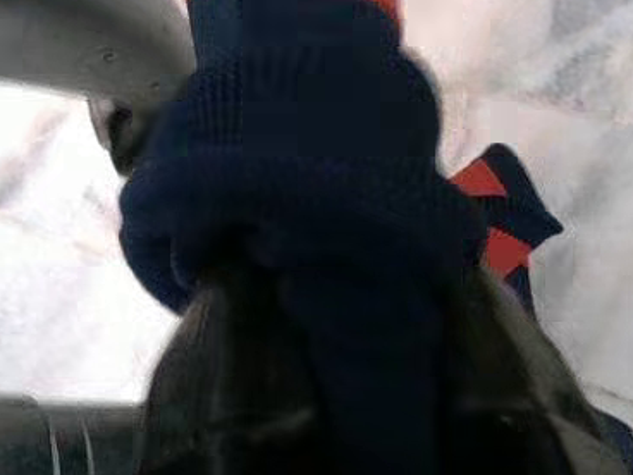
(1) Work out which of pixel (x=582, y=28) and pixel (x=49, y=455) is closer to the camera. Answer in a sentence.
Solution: Between pixel (x=582, y=28) and pixel (x=49, y=455), the one more in the foreground is pixel (x=49, y=455).
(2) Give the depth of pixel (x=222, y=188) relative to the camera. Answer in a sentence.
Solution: Looking through the camera, pixel (x=222, y=188) is about 6.6 cm away.
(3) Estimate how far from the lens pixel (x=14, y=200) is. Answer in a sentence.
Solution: The camera is separated from pixel (x=14, y=200) by 93.9 cm.
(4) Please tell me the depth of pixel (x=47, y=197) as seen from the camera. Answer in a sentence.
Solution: The depth of pixel (x=47, y=197) is 92.8 cm.
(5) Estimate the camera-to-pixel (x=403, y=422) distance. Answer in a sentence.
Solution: The camera is separated from pixel (x=403, y=422) by 6.1 cm.
